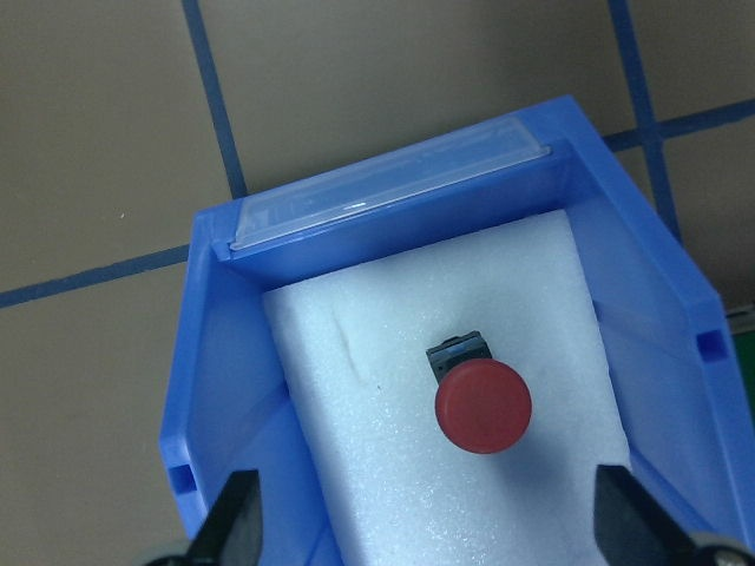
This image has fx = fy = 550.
<question>To get the blue bin @ x=536, y=159 straight ahead of the gripper, up or down in its camera view?</question>
<answer>up</answer>
<question>Is the blue bin @ x=536, y=159 to the gripper's left or to its right?</question>
<answer>right</answer>
